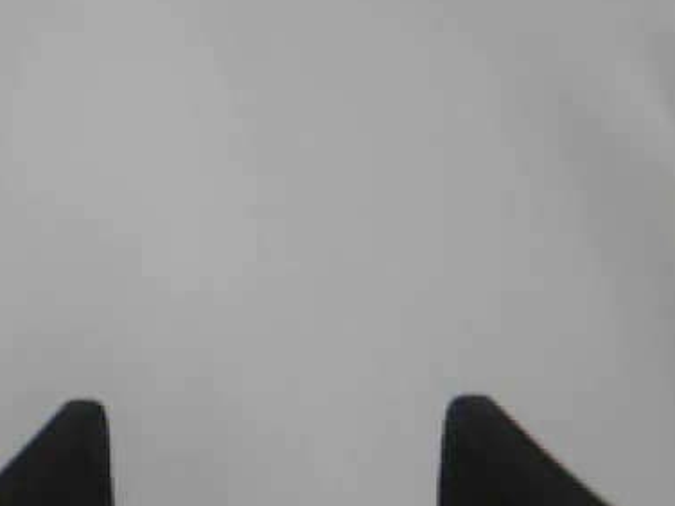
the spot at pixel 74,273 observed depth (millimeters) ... 458
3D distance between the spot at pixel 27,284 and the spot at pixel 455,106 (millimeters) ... 291
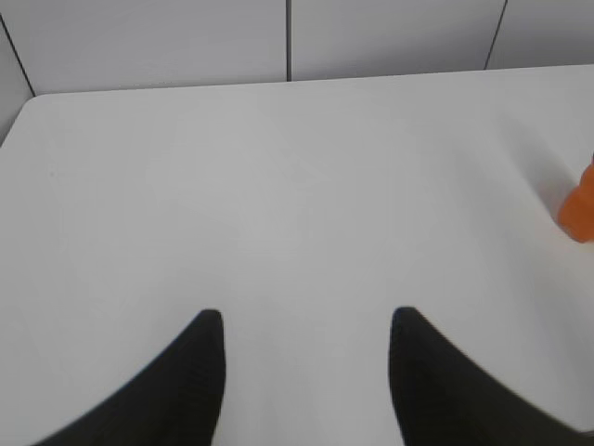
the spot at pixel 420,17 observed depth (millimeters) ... 706
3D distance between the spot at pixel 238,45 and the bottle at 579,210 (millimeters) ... 495
